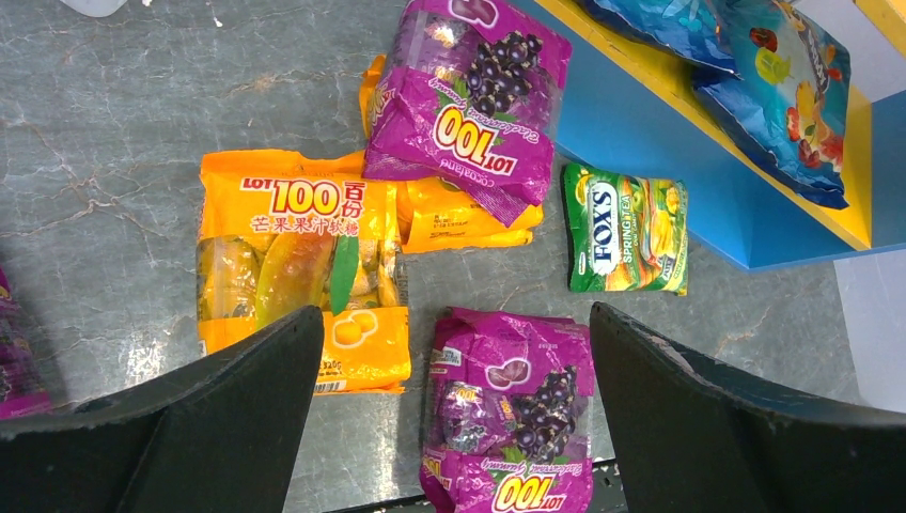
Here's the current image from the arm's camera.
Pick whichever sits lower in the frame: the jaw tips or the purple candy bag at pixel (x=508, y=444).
The purple candy bag at pixel (x=508, y=444).
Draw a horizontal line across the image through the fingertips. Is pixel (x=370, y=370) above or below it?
Below.
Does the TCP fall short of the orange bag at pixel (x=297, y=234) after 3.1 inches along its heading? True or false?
True.
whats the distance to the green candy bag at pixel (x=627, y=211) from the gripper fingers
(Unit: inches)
15.5
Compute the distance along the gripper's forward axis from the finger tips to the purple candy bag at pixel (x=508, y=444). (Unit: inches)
1.1
